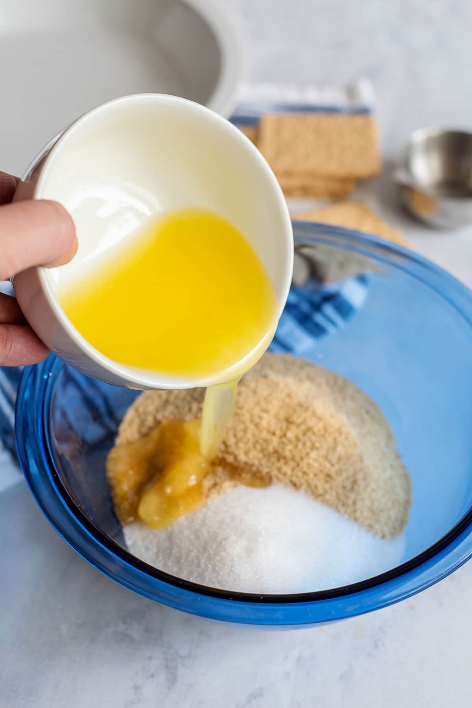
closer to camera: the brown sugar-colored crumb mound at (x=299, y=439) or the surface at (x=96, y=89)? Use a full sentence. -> Of the brown sugar-colored crumb mound at (x=299, y=439) and the surface at (x=96, y=89), the one in front from the camera's view is the brown sugar-colored crumb mound at (x=299, y=439).
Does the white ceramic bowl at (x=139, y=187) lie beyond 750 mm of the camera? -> No.
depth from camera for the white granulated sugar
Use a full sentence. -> In camera coordinates, the white granulated sugar has a depth of 419 mm.
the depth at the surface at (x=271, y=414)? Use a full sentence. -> The camera's distance to the surface at (x=271, y=414) comes out to 463 mm.
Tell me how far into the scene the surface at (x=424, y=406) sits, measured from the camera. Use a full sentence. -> The camera depth at the surface at (x=424, y=406) is 489 mm.
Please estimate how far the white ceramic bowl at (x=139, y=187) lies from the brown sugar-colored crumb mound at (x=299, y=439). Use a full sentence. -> The segment joining the white ceramic bowl at (x=139, y=187) and the brown sugar-colored crumb mound at (x=299, y=439) has a length of 141 mm.
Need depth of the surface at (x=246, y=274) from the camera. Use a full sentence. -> Looking through the camera, the surface at (x=246, y=274) is about 404 mm away.
